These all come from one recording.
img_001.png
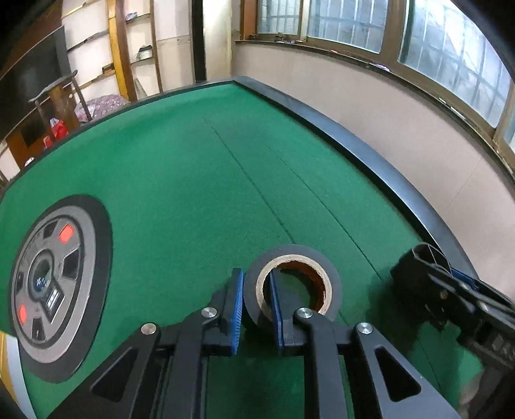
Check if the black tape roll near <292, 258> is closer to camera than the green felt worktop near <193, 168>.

yep

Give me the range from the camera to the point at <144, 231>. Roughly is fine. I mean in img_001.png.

16 cm

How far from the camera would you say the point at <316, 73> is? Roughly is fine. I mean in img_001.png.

86 cm

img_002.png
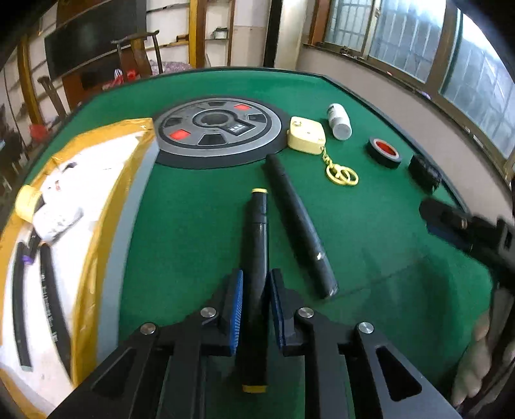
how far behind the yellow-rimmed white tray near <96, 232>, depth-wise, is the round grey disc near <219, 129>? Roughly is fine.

16 cm

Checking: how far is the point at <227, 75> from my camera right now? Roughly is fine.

44 cm

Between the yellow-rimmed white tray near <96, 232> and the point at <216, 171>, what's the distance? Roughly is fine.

13 cm

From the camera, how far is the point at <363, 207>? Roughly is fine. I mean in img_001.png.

18 cm

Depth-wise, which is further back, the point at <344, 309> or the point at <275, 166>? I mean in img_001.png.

the point at <275, 166>

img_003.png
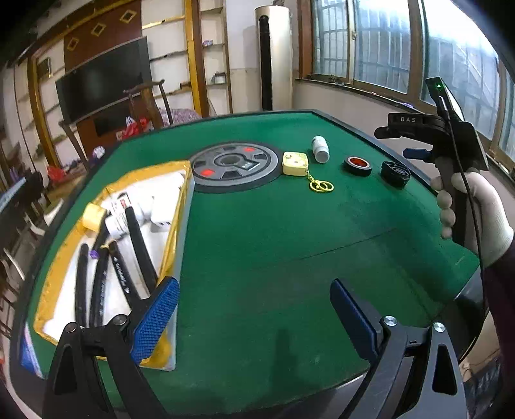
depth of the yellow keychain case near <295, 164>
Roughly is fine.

33 cm

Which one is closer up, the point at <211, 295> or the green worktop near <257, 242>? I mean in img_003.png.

the point at <211, 295>

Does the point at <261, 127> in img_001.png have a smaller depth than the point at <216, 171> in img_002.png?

nope

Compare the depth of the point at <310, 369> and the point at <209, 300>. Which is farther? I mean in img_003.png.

the point at <209, 300>

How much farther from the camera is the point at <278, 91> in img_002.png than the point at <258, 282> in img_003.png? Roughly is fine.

18 cm

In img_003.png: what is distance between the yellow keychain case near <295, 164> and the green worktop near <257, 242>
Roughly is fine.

17 cm

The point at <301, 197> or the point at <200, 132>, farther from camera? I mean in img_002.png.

the point at <200, 132>

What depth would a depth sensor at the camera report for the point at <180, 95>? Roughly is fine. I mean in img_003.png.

177 cm

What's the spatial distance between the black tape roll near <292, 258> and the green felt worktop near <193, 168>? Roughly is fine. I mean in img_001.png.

15 cm

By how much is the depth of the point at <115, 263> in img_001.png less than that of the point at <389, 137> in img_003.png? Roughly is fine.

8 cm

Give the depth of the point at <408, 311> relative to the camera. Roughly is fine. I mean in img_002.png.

12 cm

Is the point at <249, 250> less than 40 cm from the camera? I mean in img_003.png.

yep

